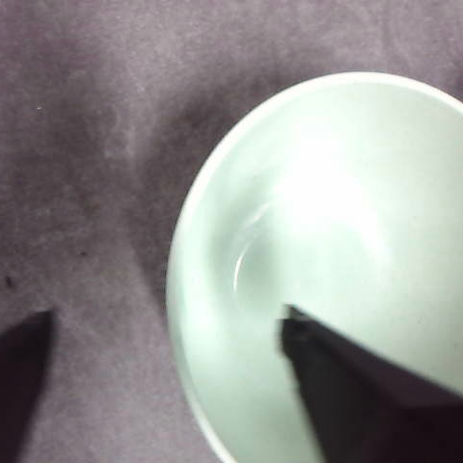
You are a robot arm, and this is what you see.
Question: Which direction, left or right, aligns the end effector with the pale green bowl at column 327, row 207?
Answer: Right

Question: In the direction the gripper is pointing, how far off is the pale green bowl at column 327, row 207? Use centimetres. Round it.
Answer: About 7 centimetres

